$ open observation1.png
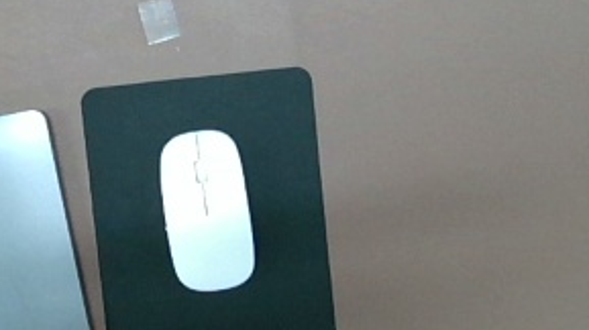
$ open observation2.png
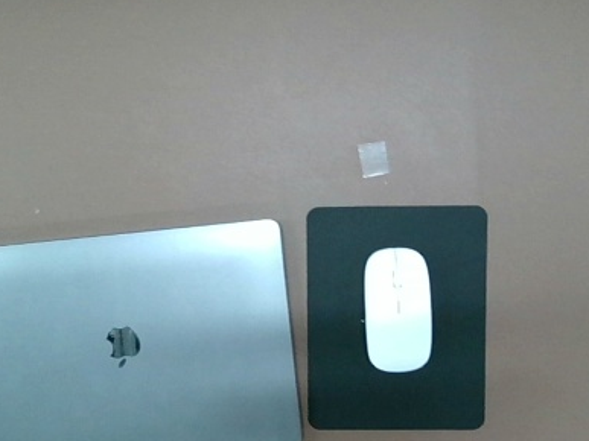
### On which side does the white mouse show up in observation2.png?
right

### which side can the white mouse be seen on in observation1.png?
left

